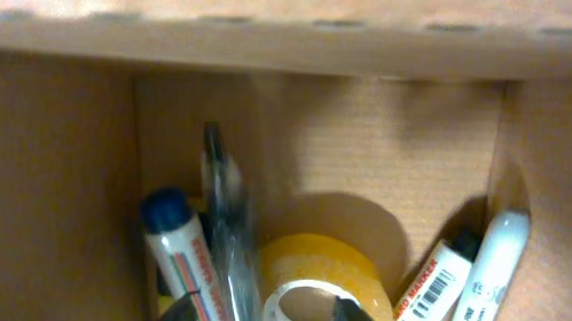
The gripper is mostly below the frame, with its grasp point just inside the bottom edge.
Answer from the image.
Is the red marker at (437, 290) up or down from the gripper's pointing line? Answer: down
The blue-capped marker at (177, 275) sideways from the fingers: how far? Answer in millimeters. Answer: left 29
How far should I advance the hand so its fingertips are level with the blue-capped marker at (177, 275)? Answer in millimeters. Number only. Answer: 23
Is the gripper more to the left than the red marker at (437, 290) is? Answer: Yes
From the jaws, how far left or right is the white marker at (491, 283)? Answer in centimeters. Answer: right 7.3
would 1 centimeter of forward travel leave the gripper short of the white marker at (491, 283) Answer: Yes
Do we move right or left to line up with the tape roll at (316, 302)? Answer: right
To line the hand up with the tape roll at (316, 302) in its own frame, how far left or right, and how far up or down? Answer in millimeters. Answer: right 20 / down 37
